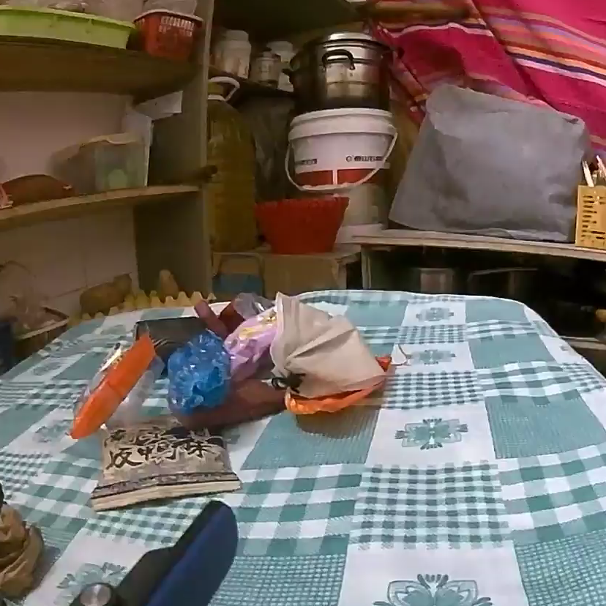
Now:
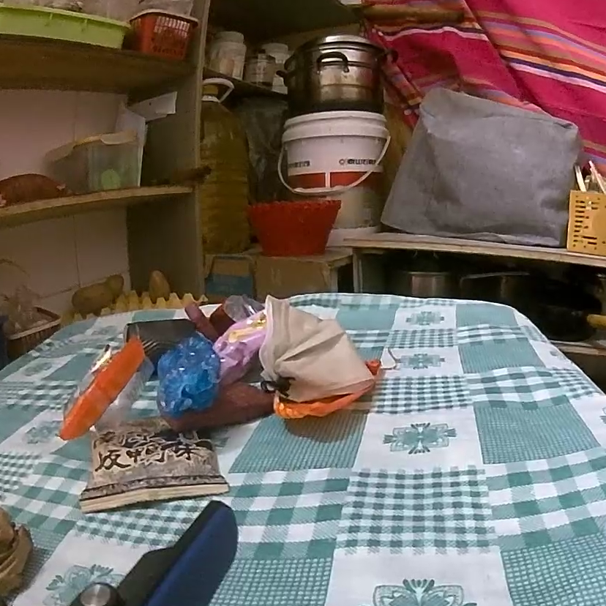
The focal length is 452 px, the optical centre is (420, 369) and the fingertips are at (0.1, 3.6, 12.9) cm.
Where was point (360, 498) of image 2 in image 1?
[373, 493]
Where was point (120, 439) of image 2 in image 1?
[131, 437]
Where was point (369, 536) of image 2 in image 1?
[383, 532]
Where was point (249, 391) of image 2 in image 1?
[261, 388]
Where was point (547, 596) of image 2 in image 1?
[561, 590]
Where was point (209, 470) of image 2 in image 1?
[221, 467]
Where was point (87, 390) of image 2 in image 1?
[97, 388]
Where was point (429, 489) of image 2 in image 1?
[441, 484]
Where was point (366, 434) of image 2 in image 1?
[378, 430]
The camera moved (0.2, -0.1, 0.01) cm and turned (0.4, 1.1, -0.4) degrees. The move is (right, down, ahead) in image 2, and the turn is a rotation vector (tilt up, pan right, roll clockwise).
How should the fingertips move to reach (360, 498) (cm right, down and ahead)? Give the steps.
Match in image 1: (373, 493)
Lens distortion: small
Without the rotation = (373, 493) rotated by (-0.4, -1.1, 0.4) degrees = (363, 496)
Disparity in x = 363 - 360 = 3 px, too small to triangulate
Estimated depth ≈ 24.0 cm
Right of the camera ≈ -3.3 cm
Down from the camera ≈ 7.1 cm
Offset = (right, down, depth) - fingertips = (-3.3, 7.1, 24.0) - (0.1, 3.6, 12.9) = (-3.4, 3.5, 11.1) cm
Between the fingers? no
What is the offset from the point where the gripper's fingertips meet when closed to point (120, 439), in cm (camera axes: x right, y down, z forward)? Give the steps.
Match in image 1: (131, 437)
Lens distortion: too large to triangulate
Estimated depth ≈ 25.3 cm
Right of the camera ≈ -20.2 cm
Down from the camera ≈ 4.8 cm
Offset = (right, down, depth) - fingertips = (-20.2, 4.8, 25.3) - (0.1, 3.6, 12.9) = (-20.3, 1.2, 12.4) cm
Between the fingers? no
